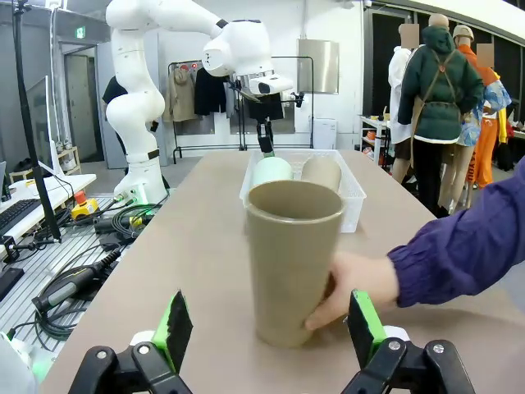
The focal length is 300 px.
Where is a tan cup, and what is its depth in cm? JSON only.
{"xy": [285, 254], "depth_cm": 22.4}
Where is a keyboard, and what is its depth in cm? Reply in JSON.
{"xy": [13, 215], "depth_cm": 75.6}
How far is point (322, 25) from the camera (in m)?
3.577
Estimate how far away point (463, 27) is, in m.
1.485
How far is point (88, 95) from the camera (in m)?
4.299
